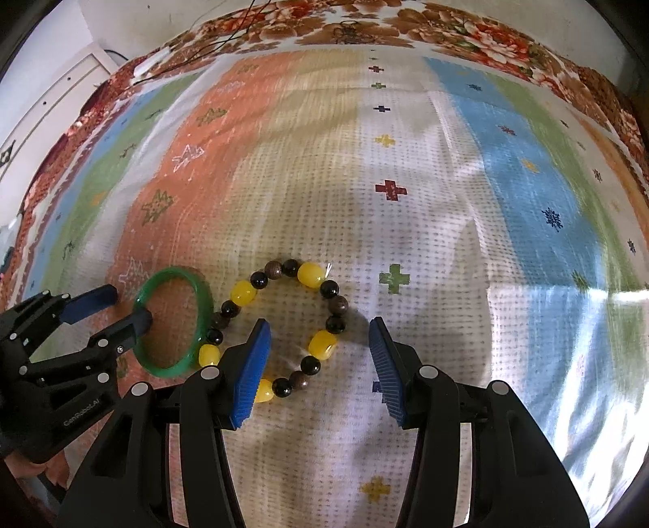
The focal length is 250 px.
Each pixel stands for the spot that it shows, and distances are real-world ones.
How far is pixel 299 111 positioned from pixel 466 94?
0.21 meters

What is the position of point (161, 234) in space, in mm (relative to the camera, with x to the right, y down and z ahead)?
(-128, -24, 165)

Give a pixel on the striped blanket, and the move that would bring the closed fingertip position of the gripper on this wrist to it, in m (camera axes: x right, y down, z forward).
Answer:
(446, 228), offset (0.073, -0.059, 0.007)

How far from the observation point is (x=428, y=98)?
0.21m

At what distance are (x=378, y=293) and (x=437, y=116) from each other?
18.8 centimetres

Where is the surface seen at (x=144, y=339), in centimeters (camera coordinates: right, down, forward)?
(-12.3, 5.0, 13.3)

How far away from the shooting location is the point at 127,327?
0.383 ft

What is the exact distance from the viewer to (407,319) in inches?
4.68

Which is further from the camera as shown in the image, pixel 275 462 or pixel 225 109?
pixel 225 109

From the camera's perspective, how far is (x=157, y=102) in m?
0.30

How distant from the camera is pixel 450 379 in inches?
2.61

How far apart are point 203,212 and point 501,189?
22.6 cm

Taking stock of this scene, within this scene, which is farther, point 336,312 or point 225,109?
point 225,109

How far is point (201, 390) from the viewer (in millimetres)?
63

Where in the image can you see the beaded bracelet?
(280,329)

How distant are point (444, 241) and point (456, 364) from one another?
7.0 centimetres

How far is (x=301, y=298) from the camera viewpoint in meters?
0.13

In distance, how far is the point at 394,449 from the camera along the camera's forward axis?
0.304 feet

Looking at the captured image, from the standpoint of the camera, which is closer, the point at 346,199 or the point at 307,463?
the point at 307,463
